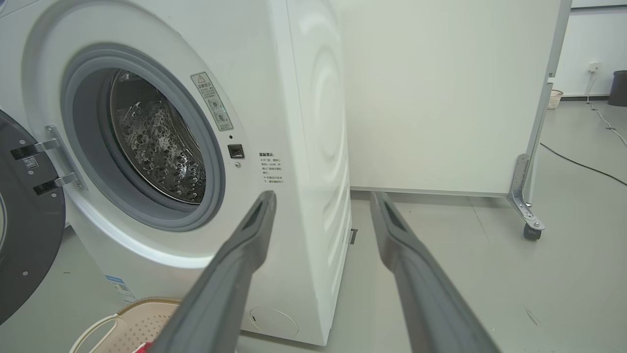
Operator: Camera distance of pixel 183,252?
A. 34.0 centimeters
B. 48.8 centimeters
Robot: B
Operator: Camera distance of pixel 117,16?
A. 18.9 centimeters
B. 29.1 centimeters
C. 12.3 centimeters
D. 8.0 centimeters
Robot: B
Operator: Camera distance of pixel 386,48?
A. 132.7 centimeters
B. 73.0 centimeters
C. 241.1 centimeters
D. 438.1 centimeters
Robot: B
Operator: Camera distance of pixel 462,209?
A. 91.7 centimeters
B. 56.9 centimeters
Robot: A
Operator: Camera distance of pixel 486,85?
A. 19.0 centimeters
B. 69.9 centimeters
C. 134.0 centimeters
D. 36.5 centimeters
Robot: B
